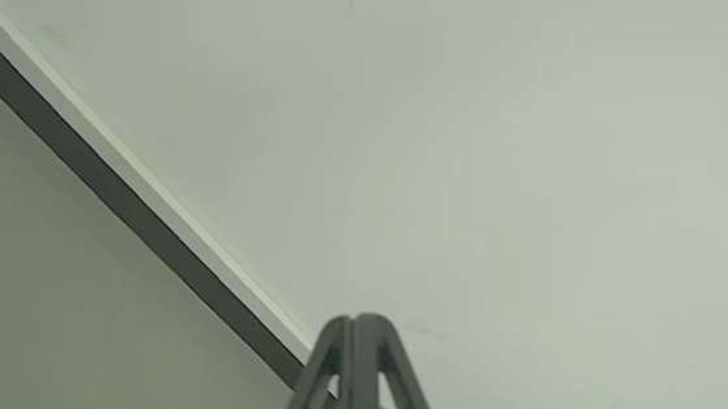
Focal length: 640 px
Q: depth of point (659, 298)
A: Close to 25.9 inches.
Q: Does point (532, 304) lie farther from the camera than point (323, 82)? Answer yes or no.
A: Yes
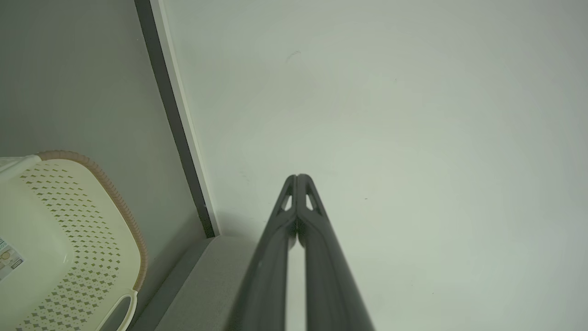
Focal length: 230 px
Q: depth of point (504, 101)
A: Close to 11.4 inches.
